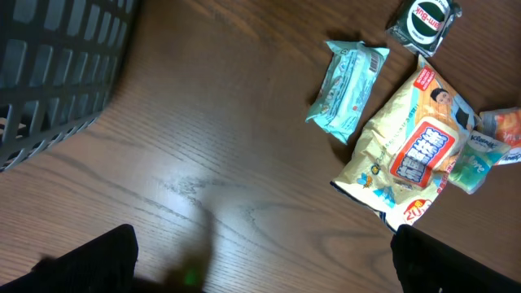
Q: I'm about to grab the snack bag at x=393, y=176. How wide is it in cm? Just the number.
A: 11.2
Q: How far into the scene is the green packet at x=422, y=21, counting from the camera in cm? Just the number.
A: 30.9
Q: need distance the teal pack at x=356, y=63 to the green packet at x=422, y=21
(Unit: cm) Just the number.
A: 9.7
